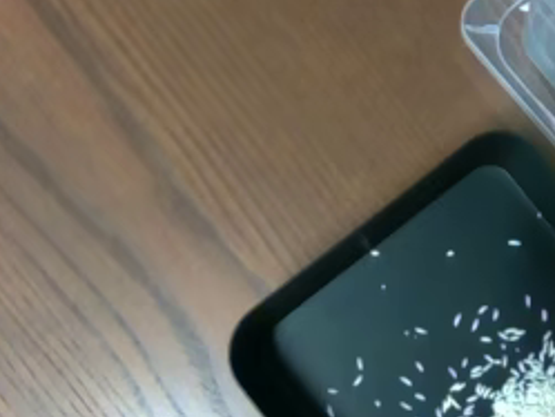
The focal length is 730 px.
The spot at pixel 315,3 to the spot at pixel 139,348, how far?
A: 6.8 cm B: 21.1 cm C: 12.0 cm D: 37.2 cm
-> B
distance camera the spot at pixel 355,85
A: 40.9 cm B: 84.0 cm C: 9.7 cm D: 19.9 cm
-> A
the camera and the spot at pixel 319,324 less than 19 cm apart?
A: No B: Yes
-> A
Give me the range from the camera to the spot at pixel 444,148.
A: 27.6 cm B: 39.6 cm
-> B
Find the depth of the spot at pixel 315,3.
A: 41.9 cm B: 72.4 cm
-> A
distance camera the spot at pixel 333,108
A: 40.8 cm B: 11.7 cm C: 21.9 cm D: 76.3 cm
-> A
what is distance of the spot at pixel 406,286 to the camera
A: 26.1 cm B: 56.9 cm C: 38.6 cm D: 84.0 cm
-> C
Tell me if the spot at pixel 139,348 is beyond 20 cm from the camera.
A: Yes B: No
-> A
